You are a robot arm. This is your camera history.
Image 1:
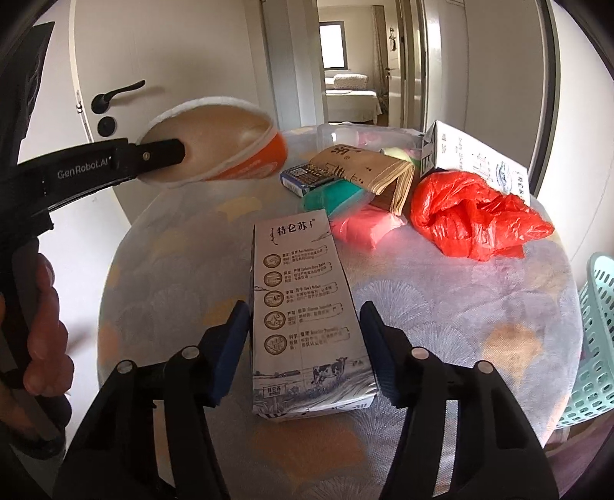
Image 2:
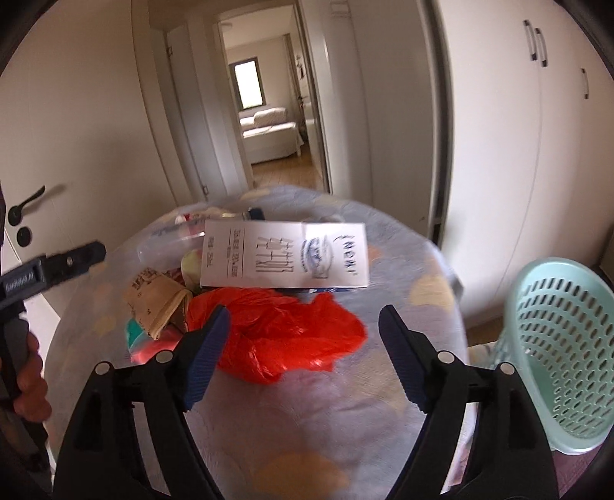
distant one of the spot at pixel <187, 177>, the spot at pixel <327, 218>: the spot at pixel <187, 177>
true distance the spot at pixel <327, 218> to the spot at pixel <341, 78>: 0.770 metres
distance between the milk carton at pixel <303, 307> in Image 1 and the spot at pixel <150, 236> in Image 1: 0.219 metres
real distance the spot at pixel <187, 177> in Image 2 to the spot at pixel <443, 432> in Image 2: 2.466 metres
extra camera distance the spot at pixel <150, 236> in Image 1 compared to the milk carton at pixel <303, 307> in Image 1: 0.122 metres
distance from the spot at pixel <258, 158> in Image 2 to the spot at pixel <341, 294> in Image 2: 3.602 metres
